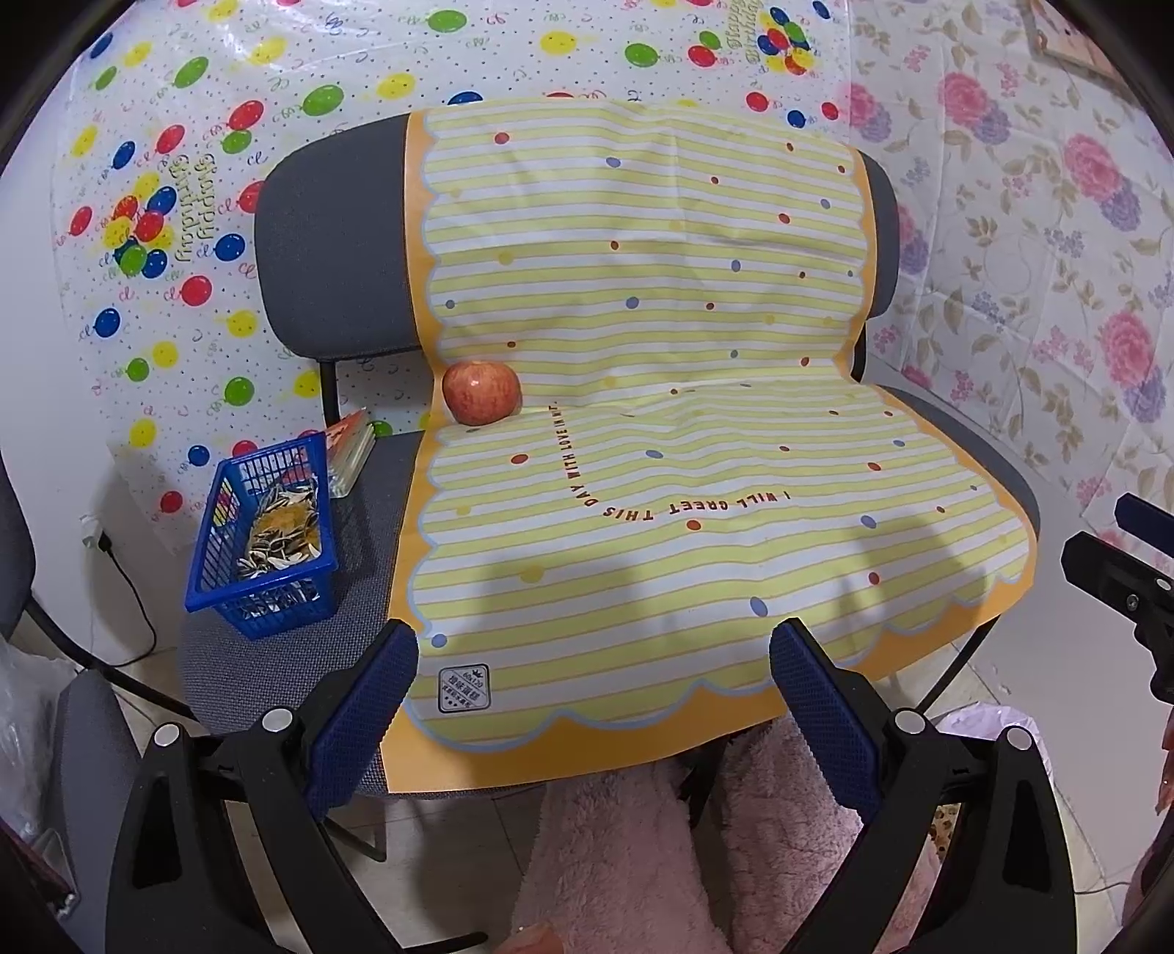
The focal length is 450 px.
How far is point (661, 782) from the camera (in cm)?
31.7
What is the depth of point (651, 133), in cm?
36.2
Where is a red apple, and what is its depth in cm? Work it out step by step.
Position in the image: (483, 392)
Edge pixels: (481, 361), (481, 425)
Size in the image = 425 − 361 = 64 px
Real size ≈ 6.4 cm
Depth = focal length × real size ÷ size in the image = 450 × 6.4 ÷ 64 = 45.0 cm
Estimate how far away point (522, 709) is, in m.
0.212
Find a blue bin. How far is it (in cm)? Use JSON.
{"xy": [279, 601], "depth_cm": 22.4}
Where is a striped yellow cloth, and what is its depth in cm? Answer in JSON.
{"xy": [695, 478], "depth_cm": 34.5}
